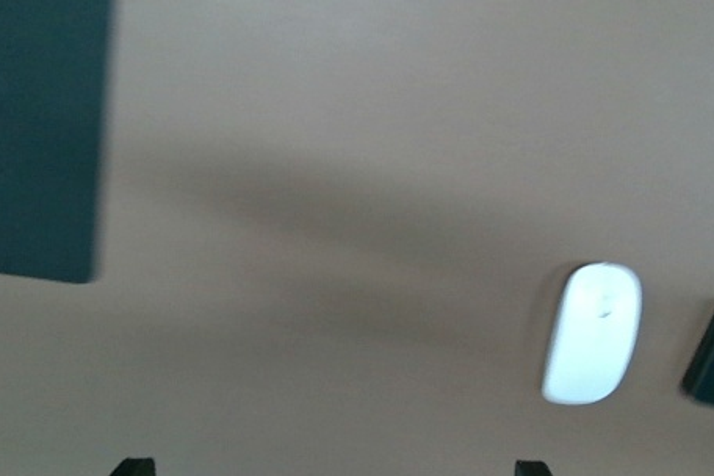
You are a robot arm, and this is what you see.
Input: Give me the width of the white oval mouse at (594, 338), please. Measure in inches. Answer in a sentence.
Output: The white oval mouse at (594, 338) is approximately 2.4 in in width.
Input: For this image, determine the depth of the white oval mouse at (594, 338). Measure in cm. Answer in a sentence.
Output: From where the picture was taken, the white oval mouse at (594, 338) is about 43.8 cm away.
